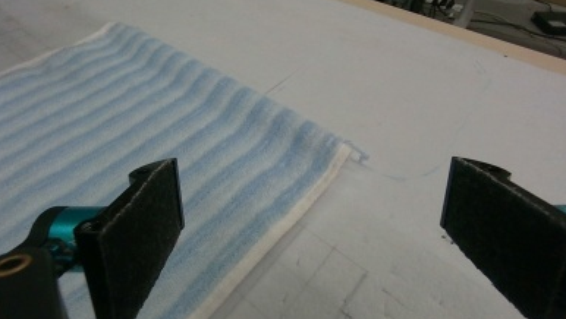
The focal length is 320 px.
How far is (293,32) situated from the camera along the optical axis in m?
0.316

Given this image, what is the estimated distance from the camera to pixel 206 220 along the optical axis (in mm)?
175

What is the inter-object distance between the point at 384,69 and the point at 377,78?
0.052 feet

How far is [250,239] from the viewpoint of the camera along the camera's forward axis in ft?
0.551

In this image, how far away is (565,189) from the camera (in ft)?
0.639

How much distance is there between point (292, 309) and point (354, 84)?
0.182 metres

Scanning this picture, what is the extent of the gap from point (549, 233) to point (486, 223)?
0.057 feet

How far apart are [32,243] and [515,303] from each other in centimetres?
10.6

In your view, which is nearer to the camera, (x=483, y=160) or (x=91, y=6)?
(x=483, y=160)

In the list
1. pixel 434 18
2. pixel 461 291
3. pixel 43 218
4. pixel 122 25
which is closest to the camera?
pixel 43 218

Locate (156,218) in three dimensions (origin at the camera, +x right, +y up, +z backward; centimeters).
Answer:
(-3.3, -1.6, -8.3)

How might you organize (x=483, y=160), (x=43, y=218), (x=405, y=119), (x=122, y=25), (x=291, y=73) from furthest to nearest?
(x=122, y=25) → (x=291, y=73) → (x=405, y=119) → (x=483, y=160) → (x=43, y=218)

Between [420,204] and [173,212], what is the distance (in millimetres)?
144

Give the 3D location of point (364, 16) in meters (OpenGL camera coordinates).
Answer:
(0.086, 0.152, -0.341)

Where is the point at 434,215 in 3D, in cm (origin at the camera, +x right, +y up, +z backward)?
(8.6, -3.2, -18.0)

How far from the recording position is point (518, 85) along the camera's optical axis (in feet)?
0.868

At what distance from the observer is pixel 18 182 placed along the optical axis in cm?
18.9

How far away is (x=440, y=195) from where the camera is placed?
190 millimetres

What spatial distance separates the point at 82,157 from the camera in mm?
203

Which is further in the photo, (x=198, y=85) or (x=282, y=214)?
(x=198, y=85)

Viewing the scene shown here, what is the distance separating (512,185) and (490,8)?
7.455 ft

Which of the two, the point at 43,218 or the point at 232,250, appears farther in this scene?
the point at 232,250

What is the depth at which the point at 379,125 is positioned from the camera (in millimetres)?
229
